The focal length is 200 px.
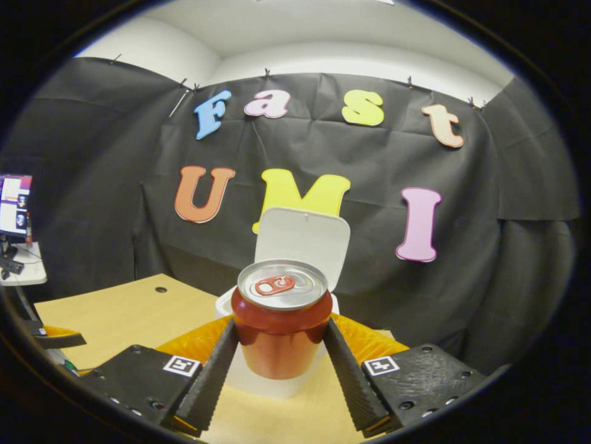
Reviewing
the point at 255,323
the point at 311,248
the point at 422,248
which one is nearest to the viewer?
the point at 255,323

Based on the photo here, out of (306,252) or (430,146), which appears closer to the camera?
(306,252)

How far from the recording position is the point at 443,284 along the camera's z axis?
0.59 m

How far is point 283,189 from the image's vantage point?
777mm

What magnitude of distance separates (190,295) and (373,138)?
111.5cm

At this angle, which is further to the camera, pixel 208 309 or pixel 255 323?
pixel 208 309

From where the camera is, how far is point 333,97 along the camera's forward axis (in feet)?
2.55

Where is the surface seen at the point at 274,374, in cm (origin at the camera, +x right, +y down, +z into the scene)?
(-1.3, 13.0, 10.5)

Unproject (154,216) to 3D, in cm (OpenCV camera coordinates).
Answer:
(-74.0, -4.1, 84.7)

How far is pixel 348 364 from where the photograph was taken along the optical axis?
0.07 meters

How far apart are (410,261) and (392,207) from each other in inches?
9.24

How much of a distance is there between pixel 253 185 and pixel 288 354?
2.581ft

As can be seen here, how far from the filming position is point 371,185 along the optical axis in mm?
708

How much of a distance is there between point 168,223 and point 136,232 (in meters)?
0.26

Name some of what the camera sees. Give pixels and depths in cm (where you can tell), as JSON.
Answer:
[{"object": "bin", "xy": [268, 384]}, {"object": "monitor", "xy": [12, 205]}, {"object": "red pop can", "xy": [282, 327], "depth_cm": 8.8}]

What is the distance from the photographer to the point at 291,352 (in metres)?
0.10

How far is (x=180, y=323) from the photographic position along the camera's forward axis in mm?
513

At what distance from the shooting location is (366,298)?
67.5 cm
